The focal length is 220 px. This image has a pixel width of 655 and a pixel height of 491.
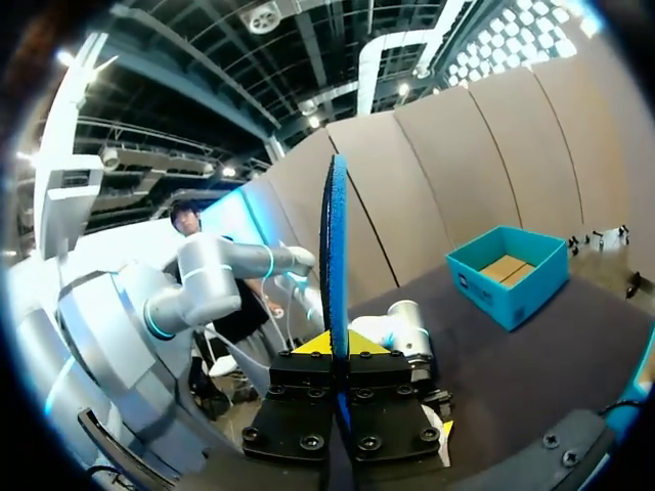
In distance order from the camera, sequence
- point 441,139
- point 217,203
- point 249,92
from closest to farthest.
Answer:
point 441,139 → point 217,203 → point 249,92

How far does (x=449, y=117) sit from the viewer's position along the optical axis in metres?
1.494

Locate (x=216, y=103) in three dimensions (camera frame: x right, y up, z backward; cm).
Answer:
(-273.5, 322.6, -327.3)

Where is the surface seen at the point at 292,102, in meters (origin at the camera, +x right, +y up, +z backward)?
(-1.368, 4.099, -4.791)

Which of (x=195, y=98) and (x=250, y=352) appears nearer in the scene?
(x=250, y=352)

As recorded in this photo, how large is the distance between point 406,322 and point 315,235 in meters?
1.573

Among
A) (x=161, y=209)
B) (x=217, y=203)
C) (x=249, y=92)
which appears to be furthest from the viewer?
(x=161, y=209)

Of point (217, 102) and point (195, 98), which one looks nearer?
point (195, 98)

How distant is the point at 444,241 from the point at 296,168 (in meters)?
1.558

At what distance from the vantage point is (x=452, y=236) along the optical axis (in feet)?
6.322

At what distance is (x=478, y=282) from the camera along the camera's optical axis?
21.31 inches

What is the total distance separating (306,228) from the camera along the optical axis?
78.87 inches

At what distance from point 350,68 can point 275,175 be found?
4478 mm

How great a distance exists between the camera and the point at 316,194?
1.796 metres

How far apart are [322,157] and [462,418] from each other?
5.850 ft

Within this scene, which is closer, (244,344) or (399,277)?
(244,344)

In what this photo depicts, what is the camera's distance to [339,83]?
423.5 cm

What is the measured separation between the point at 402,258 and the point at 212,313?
1.634 m

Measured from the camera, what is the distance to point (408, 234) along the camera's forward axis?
5.915 ft

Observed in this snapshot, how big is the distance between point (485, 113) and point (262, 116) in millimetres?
5537

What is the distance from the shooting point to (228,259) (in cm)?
43.8

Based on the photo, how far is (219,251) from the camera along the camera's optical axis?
1.364ft

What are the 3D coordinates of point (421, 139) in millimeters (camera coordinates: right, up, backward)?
(729, 1032, -1698)
